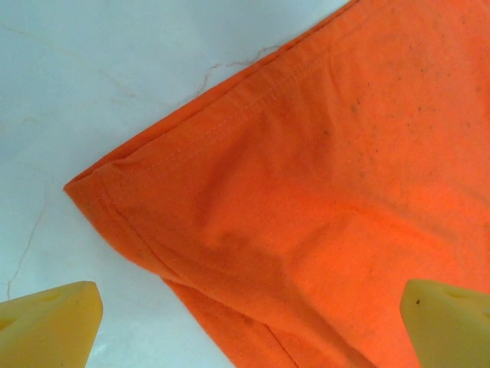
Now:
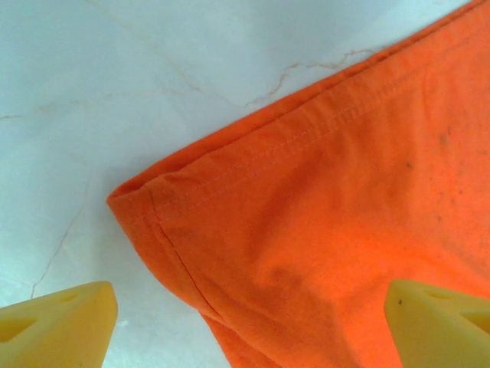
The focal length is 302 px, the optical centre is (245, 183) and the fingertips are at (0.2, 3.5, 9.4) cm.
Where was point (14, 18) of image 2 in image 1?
out of view
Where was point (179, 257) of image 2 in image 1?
[135, 231]
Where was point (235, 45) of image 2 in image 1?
[162, 55]
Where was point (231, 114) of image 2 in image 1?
[165, 112]
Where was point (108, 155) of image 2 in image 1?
[60, 159]
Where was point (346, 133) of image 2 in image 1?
[268, 112]
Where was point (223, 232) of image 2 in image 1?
[171, 207]
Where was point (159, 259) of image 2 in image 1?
[117, 233]
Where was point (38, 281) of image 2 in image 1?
[12, 279]
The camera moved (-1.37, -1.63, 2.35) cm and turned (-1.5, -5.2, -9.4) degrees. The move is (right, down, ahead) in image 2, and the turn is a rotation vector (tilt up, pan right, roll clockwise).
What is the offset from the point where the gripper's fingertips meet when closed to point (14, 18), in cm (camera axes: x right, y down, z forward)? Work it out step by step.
In image 1: out of view, so can't triangulate
Depth by eye ≈ 10.7 cm
Right of the camera = (x − centre x) × depth ÷ focal length = (14 − 245) × 10.7 ÷ 302 = -8.2 cm
Down from the camera = (y − centre y) × depth ÷ focal length = (18 − 183) × 10.7 ÷ 302 = -5.8 cm
Offset = (right, down, depth) − fingertips = (-8.2, -5.8, 10.7) − (0.2, 3.5, 9.4) = (-8.4, -9.3, 1.3) cm
Between the fingers? no
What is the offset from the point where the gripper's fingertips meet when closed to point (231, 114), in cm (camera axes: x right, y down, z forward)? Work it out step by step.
In image 1: (165, 112)
Lens distortion: small
Without the rotation = (165, 112) rotated by (1.5, 5.2, 9.4) degrees = (206, 95)
Parallax in x = 206 − 231 = -25 px
Pixels from centre = 206 − 245 = -39 px
Depth = (focal length × move right − pixels from centre × move ahead) ÷ parallax = (302 × (-1.37) − (-39) × 2.35) ÷ (-25) = (-413.74 − (-91.65)) ÷ (-25) = -322.09 ÷ (-25) = 12.9 cm
Right of the camera = (x − centre x) × depth ÷ focal length = (231 − 245) × 12.9 ÷ 302 = -0.6 cm
Down from the camera = (y − centre y) × depth ÷ focal length = (114 − 183) × 12.9 ÷ 302 = -2.9 cm
Offset = (right, down, depth) − fingertips = (-0.6, -2.9, 12.9) − (0.2, 3.5, 9.4) = (-0.8, -6.4, 3.5) cm
Between the fingers? no
